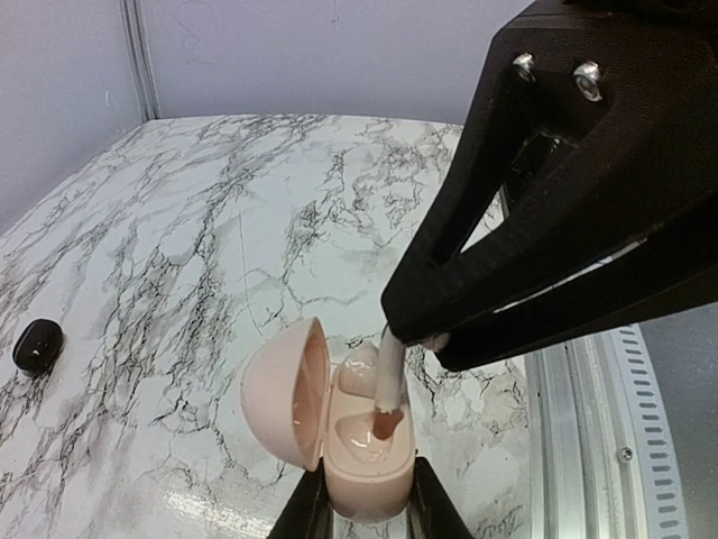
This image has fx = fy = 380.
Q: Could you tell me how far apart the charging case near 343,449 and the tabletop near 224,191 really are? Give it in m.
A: The distance is about 0.427 m.
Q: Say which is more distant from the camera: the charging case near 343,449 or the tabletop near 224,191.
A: The more distant is the tabletop.
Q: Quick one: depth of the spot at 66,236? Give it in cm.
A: I'd estimate 38.3 cm.
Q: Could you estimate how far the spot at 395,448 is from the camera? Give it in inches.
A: Somewhere near 3.0 in.
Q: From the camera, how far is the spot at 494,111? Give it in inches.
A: 3.0 in, roughly.
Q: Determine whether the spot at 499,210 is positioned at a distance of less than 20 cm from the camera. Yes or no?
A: no
